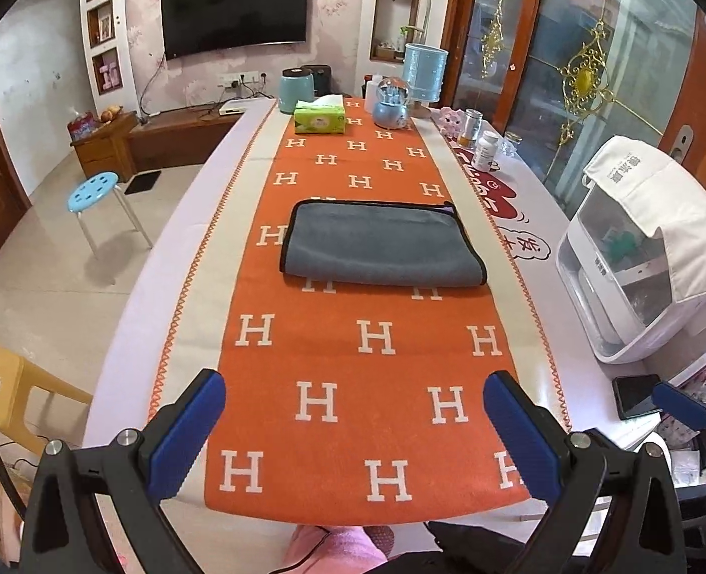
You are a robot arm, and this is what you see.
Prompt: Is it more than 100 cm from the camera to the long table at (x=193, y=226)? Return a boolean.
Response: false

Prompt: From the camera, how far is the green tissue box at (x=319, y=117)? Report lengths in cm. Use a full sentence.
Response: Measured from the camera, the green tissue box at (x=319, y=117) is 70.0 cm away.

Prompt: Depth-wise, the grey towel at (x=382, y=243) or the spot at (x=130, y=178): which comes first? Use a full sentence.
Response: Depth-wise, of the grey towel at (x=382, y=243) and the spot at (x=130, y=178), the nearer is the grey towel at (x=382, y=243).

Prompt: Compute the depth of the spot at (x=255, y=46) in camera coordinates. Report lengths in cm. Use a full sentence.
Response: Measured from the camera, the spot at (x=255, y=46) is 165.3 cm away.

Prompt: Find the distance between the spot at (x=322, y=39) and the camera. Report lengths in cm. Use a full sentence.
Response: In this image, the depth of the spot at (x=322, y=39) is roughly 166.6 cm.

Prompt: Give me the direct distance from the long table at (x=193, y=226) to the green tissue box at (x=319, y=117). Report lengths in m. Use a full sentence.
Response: The 3D distance between the long table at (x=193, y=226) and the green tissue box at (x=319, y=117) comes to 0.437 m.

